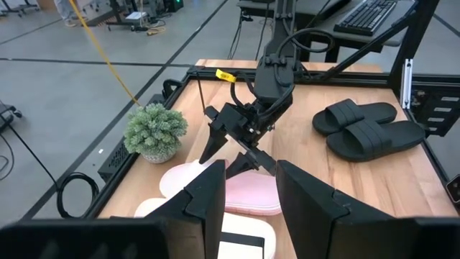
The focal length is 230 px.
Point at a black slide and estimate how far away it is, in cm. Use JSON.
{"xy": [341, 114], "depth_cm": 61.0}
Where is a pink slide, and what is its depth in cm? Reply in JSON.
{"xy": [251, 197], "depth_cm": 42.9}
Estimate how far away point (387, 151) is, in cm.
54.8
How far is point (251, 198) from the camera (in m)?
0.43
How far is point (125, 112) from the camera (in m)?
2.31
